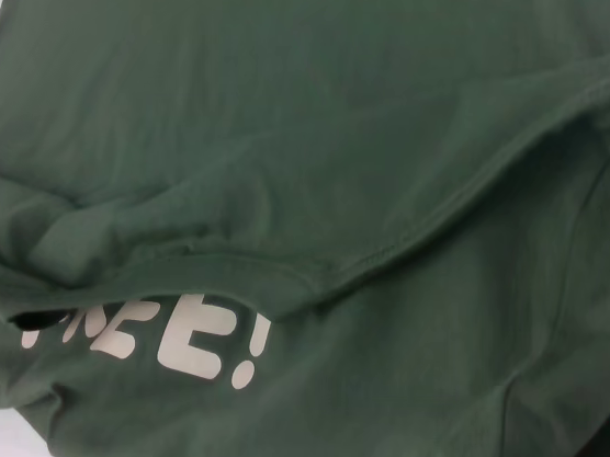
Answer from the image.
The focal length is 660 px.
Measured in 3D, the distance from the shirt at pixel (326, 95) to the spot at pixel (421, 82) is 5.0 centimetres.
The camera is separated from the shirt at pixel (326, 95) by 32.7 centimetres.
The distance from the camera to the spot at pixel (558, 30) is 27.5 centimetres.
